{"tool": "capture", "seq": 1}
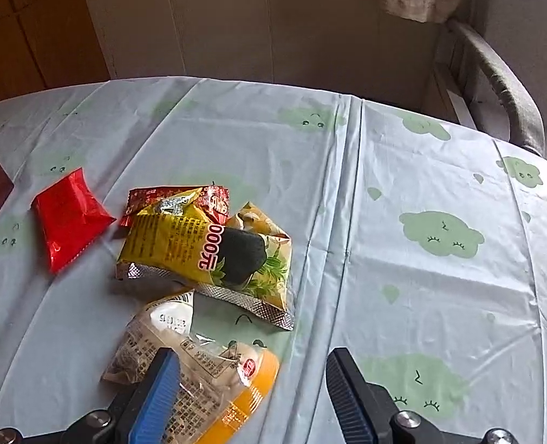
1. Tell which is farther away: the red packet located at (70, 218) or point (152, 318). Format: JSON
{"value": "red packet located at (70, 218)"}
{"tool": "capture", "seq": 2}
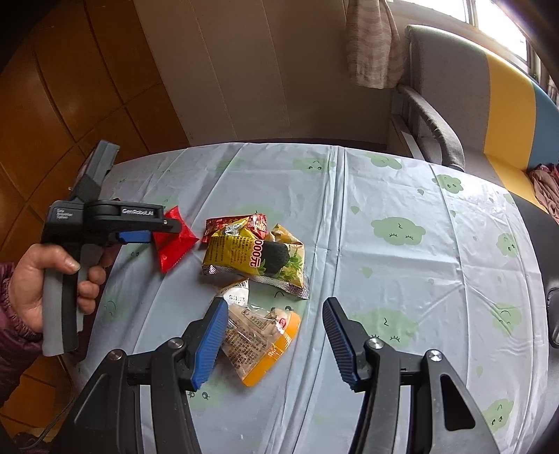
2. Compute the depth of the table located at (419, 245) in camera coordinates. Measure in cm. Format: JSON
{"value_cm": 21.2}
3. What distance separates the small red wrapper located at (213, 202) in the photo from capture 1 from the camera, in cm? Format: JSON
{"value_cm": 22.7}
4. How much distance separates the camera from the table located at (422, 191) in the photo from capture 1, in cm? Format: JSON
{"value_cm": 25.8}
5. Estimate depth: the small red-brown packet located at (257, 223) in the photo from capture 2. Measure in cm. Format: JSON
{"value_cm": 24.7}
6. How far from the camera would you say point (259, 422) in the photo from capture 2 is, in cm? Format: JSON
{"value_cm": 13.8}
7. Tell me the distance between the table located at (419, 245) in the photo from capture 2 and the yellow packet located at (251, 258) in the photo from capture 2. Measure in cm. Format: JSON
{"value_cm": 19.2}
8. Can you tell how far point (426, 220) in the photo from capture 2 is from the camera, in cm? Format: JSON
{"value_cm": 22.8}
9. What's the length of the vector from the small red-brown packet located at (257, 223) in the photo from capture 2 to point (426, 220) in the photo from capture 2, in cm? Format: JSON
{"value_cm": 21.9}
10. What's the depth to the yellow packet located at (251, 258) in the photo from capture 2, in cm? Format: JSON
{"value_cm": 20.7}
